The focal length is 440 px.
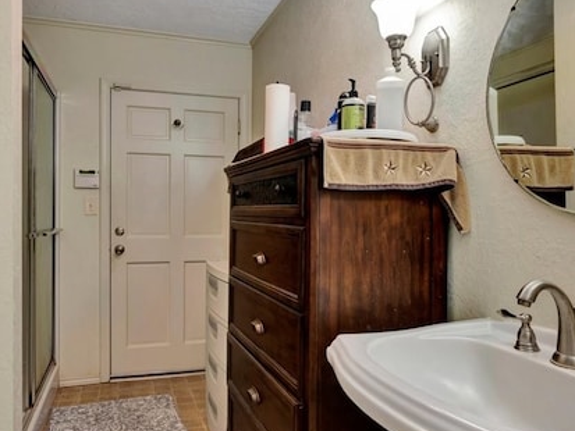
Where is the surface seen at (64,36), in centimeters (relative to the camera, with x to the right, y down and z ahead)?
(-151, -121, 283)

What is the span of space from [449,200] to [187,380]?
8.01 ft

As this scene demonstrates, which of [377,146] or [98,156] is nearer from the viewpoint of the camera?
[377,146]

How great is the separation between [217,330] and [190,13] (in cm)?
199

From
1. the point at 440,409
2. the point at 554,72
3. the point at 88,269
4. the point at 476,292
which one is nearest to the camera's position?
the point at 440,409

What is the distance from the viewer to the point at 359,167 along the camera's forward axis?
1.17 metres

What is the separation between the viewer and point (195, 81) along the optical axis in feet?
10.5

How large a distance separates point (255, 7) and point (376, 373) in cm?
249

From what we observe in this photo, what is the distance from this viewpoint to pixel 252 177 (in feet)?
5.24

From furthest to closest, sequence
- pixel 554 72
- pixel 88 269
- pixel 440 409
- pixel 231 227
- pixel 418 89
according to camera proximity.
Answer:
1. pixel 88 269
2. pixel 231 227
3. pixel 418 89
4. pixel 554 72
5. pixel 440 409

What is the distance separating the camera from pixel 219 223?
10.8ft

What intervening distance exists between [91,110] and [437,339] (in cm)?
269

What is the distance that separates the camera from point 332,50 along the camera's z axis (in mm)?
2095

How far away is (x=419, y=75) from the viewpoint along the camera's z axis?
4.88 feet

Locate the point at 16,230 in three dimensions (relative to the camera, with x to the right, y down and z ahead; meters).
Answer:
(-0.96, 0.05, 1.49)

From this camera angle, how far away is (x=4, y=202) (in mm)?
1427

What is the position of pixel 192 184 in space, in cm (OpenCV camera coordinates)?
(-71, -23, 320)

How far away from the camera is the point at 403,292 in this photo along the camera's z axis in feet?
4.23

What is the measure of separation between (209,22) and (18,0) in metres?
1.57

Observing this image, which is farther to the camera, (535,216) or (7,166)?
(7,166)

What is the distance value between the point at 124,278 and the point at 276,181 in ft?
6.76

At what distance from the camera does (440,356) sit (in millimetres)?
1104
